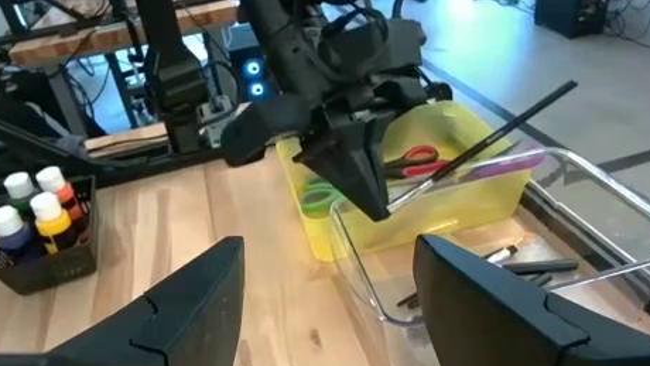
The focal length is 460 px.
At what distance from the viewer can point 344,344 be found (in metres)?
0.413

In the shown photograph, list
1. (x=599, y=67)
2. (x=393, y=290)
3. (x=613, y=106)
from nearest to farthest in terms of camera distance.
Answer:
(x=393, y=290) < (x=613, y=106) < (x=599, y=67)

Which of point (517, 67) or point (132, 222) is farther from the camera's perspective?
point (517, 67)

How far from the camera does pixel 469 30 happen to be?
3676mm

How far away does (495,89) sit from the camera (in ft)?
9.065

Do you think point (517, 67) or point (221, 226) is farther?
point (517, 67)

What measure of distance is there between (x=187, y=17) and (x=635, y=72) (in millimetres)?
2592

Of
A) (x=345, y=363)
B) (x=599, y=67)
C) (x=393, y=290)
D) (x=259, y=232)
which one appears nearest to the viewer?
(x=345, y=363)

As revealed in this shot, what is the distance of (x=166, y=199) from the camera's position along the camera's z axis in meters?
0.631

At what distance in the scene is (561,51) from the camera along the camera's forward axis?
10.299 ft

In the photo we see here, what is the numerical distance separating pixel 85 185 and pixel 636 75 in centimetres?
306.8

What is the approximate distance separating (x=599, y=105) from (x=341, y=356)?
8.532ft

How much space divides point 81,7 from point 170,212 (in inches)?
55.06

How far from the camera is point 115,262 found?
533mm

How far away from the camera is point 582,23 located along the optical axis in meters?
3.308

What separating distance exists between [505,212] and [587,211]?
0.296 ft

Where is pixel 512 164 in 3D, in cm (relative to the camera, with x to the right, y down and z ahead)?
(19.2, -1.9, 48.5)

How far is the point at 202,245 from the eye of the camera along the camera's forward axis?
543 mm

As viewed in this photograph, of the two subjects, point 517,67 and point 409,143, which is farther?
point 517,67

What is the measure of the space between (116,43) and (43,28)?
286 millimetres

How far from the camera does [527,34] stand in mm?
3449

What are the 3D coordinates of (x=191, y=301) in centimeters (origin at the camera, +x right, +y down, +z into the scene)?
(-2.1, 1.9, 7.1)

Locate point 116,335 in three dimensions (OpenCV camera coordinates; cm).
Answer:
(-2.8, 2.1, 6.0)
